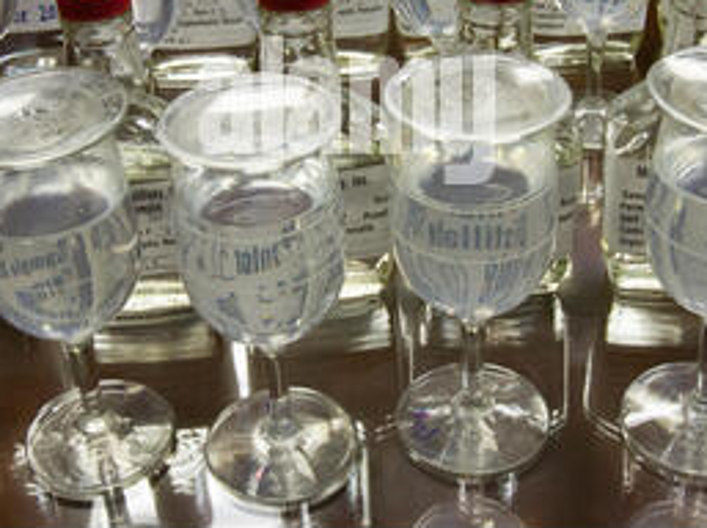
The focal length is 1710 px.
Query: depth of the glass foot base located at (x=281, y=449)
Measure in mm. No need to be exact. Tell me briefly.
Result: Roughly 615 mm.
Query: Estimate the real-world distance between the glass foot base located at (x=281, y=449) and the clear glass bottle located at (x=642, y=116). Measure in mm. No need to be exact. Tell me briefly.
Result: Around 183 mm.
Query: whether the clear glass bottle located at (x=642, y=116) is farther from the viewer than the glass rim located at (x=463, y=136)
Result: yes
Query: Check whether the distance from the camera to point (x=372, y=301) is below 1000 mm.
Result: yes
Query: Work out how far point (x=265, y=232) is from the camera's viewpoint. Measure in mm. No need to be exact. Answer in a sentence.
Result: That's 553 mm.
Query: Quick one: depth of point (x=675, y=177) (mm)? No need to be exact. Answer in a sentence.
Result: It's 577 mm away.
